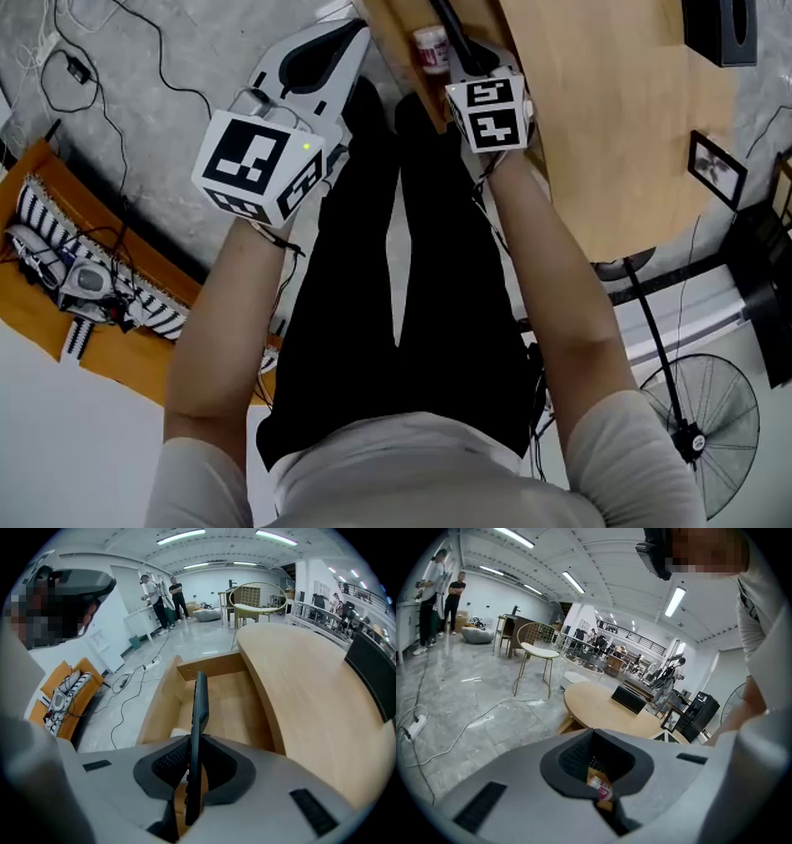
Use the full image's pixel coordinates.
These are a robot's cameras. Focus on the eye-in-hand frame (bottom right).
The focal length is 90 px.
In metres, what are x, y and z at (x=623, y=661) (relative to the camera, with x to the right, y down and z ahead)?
(1.179, -0.877, 3.501)

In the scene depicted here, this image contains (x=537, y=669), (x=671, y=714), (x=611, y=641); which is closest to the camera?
(x=671, y=714)

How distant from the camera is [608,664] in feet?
12.26

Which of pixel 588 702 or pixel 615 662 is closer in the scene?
pixel 588 702

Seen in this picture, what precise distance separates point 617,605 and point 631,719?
4.66m

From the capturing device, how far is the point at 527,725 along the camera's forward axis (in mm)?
615

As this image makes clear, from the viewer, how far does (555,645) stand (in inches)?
167.02

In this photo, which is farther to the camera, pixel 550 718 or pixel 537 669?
pixel 537 669

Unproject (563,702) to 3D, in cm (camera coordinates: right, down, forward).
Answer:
(-35.1, 21.8, 107.4)

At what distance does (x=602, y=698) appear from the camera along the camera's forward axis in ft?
1.80

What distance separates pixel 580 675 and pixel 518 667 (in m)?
1.04

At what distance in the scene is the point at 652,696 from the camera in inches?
124.79

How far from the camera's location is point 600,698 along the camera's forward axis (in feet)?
1.72

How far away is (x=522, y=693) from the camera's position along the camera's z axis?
0.86 meters

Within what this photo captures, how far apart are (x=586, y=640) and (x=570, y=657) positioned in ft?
11.92

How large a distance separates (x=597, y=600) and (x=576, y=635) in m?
2.01

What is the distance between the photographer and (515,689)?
850 millimetres
